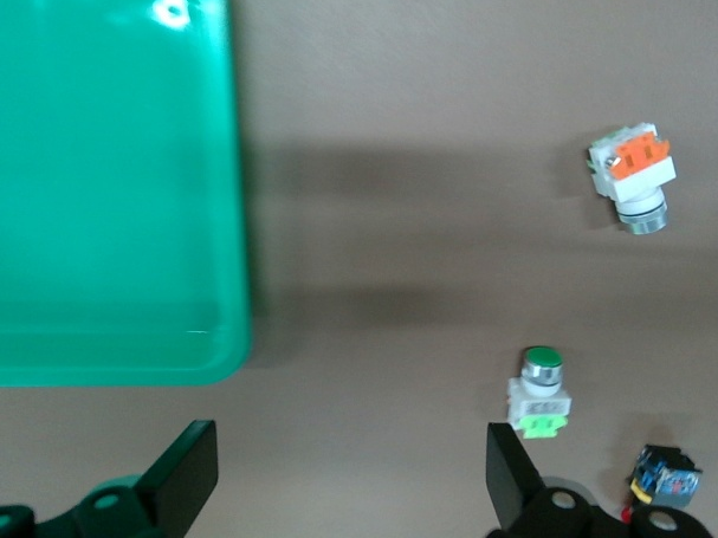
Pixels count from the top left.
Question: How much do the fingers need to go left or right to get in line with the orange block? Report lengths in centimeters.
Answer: 16.4 cm to the right.

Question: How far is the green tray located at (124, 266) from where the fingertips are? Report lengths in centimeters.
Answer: ~21.5 cm.

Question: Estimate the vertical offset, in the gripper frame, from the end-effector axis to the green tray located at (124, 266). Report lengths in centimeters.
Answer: 4.6 cm up.

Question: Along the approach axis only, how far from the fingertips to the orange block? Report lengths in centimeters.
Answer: ~11.2 cm.

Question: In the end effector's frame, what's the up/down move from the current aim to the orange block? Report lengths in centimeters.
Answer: 11.6 cm up.

